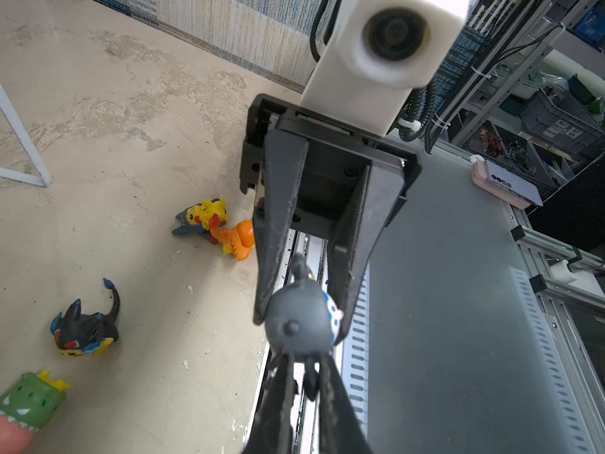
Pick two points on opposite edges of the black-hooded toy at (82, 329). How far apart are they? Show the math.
Real span ≈ 7.1 cm
Edge pixels: (58, 347), (120, 303)
Span in the image = sqrt((120 - 58)^2 + (347 - 303)^2) = 76 px
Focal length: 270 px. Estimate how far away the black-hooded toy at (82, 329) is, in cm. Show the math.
Distance from the camera = focal length * real span / span in the image = 270 * 7.1 / 76 = 25.2 cm
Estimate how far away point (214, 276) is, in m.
0.36
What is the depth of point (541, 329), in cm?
50.2
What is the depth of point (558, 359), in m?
0.48
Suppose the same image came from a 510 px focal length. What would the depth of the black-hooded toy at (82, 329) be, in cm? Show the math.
Distance from the camera = focal length * real span / span in the image = 510 * 7.1 / 76 = 47.6 cm
